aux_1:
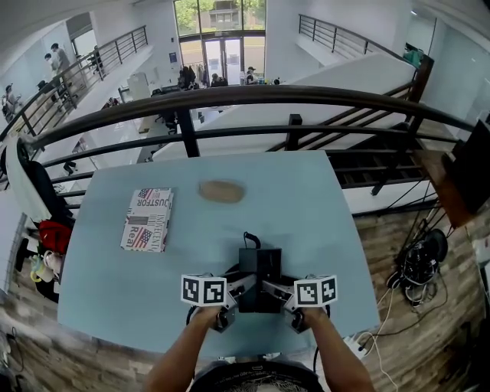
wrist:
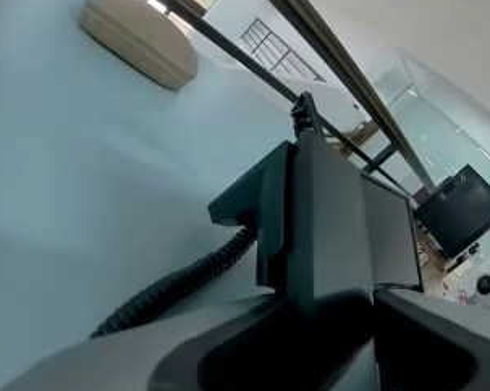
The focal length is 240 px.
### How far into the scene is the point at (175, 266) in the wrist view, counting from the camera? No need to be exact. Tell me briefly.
Estimated at 6 in.

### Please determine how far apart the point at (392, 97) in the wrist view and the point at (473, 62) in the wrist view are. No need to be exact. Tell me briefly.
The distance is about 91 in.

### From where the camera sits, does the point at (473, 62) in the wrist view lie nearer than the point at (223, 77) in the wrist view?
no

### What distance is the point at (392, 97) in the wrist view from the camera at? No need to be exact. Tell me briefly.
The camera is 167 in from the point at (392, 97) in the wrist view.

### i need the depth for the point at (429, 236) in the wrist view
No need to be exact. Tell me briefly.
It's about 46 in away.

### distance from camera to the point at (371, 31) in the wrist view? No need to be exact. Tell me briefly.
About 129 in.

